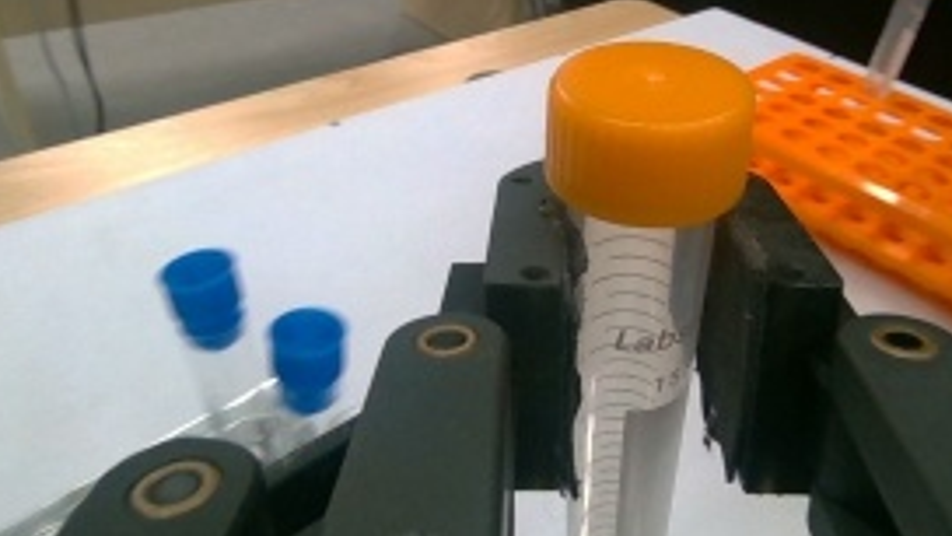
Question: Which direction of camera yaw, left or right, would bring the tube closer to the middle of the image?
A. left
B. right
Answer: B

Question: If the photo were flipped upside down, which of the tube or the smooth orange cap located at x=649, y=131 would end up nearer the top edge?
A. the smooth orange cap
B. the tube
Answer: B

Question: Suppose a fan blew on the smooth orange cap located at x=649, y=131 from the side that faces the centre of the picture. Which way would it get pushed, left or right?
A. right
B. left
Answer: A

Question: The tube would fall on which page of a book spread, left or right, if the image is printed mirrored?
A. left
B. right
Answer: A

